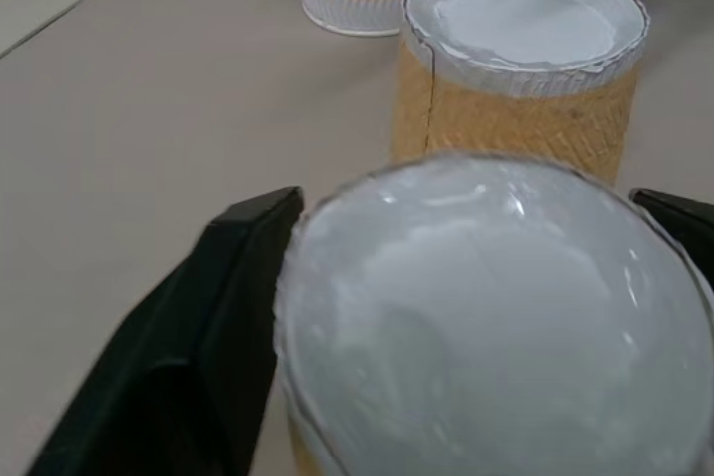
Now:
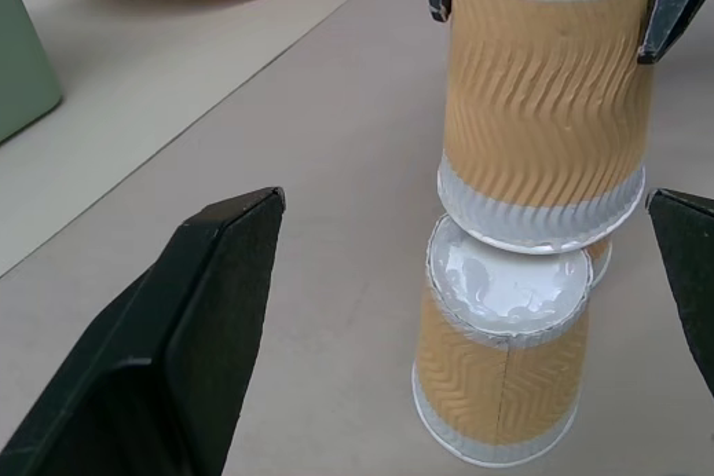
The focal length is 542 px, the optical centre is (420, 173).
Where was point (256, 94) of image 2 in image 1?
[15, 75]
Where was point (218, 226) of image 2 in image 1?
on the gripper
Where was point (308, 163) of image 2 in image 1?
[102, 164]
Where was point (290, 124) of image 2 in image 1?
[73, 111]
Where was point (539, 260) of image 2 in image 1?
moved
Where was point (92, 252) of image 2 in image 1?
out of view
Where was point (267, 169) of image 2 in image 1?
[30, 185]
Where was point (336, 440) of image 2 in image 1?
out of view
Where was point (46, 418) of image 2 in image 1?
on the gripper
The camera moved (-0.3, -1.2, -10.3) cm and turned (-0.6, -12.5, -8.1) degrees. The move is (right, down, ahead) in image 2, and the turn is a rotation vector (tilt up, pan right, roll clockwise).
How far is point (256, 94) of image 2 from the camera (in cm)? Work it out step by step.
Same point in image 1: (15, 75)
Lens distortion: too large to triangulate
Depth by eye ≈ 36.6 cm
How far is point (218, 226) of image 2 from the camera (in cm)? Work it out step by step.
Same point in image 1: it moves with the camera, so can't triangulate
Depth by eye ≈ 7.5 cm
